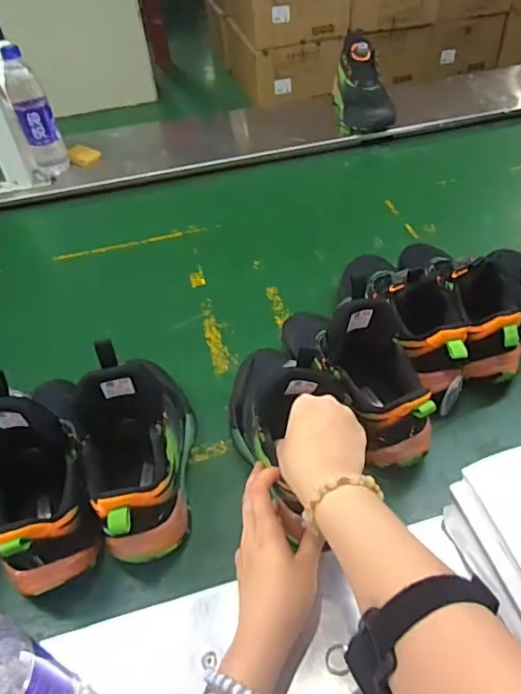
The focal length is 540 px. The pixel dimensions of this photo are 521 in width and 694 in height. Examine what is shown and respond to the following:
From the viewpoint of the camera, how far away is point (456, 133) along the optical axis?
3.627 feet

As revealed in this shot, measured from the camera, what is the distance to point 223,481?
570 millimetres

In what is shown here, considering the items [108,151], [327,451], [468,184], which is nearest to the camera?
[327,451]

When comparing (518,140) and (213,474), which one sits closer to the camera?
(213,474)

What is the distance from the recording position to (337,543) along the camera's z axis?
366 millimetres

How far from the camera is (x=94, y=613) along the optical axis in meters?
0.503

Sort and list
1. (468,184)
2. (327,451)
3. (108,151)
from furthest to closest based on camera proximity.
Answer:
1. (108,151)
2. (468,184)
3. (327,451)

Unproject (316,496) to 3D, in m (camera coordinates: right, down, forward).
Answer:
(0.041, 0.107, 0.391)

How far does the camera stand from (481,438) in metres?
0.615

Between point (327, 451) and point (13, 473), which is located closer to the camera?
point (327, 451)

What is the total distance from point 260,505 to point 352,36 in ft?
3.382

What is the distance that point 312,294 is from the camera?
0.792 metres

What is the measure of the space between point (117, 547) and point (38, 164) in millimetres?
810

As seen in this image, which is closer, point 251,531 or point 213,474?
point 251,531

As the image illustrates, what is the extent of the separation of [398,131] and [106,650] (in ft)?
3.404

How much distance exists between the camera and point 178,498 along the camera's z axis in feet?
1.767

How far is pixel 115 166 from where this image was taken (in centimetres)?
108.9

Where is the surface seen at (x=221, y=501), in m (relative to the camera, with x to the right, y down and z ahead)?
(-0.038, 0.156, 0.557)

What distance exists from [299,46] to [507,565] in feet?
8.749

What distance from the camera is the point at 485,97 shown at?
120.3 centimetres

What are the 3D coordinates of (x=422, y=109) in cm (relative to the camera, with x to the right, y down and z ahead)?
(37.6, -54.8, 121.9)

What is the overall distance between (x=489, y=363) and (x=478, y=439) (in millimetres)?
89

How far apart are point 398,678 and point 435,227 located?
761mm
